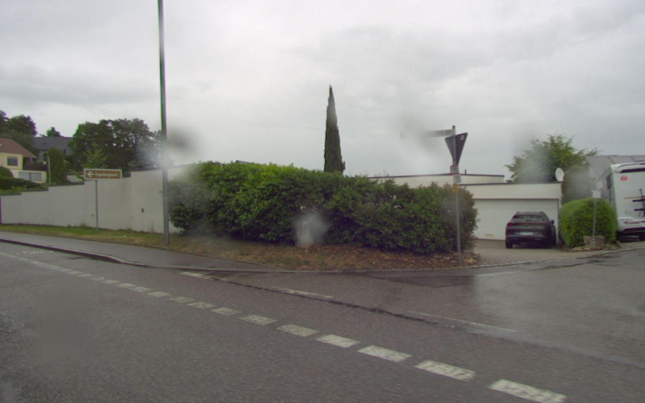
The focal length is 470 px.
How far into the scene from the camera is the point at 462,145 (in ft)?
33.6

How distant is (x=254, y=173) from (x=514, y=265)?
690 centimetres

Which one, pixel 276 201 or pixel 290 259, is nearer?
pixel 290 259

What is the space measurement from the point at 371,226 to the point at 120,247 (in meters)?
9.26

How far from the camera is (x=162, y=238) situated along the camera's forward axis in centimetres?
1643

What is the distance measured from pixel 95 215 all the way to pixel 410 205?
18802 millimetres

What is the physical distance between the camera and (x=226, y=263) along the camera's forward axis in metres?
11.2

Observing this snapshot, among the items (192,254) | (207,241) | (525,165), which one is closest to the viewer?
(192,254)

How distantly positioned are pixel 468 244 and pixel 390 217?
193 cm

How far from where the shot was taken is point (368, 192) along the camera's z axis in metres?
11.3

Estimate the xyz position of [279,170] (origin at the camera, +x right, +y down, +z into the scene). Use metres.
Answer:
(-1.11, -0.80, 12.32)

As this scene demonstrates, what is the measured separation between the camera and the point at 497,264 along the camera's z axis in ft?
33.5

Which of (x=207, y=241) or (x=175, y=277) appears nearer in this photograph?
(x=207, y=241)

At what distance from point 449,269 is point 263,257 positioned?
435 cm

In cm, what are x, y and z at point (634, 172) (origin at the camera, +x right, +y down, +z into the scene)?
(1126, -102, 1603)

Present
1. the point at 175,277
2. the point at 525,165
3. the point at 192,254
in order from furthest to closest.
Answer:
the point at 525,165
the point at 175,277
the point at 192,254

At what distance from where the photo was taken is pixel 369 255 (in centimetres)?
1051

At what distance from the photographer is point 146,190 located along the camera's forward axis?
19.8m

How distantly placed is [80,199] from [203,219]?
48.3ft

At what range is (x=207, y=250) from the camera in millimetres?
12944

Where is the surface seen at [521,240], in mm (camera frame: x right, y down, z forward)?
(8042, 1539, 18363)

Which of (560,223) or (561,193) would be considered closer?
(560,223)

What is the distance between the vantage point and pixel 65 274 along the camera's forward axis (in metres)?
10.6
